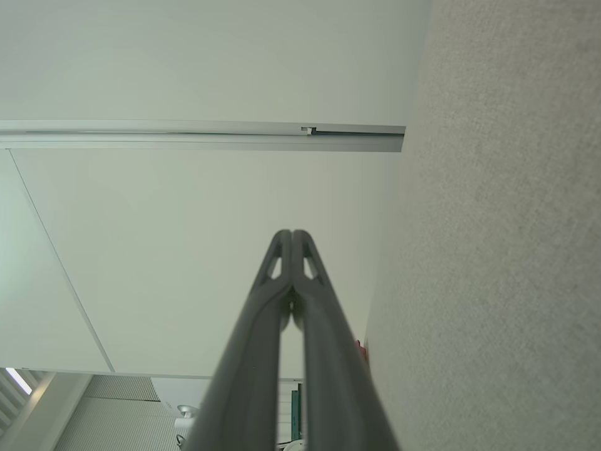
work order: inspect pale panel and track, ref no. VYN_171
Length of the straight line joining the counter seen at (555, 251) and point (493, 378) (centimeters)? 11
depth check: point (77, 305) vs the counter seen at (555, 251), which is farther point (77, 305)
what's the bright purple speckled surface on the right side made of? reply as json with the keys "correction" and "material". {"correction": "the speckled surface on the right is greyish beige, not bright purple", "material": "can't tell for sure"}
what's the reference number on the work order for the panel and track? ref no. VYN_171
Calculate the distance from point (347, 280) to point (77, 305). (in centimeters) 91
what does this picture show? a close-up view past a grey two-fingered gripper, with a speckled greyish surface on the right, big plain pale panels on the left and a few blurry things at the bottom.
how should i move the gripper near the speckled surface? slowly, without scraping it
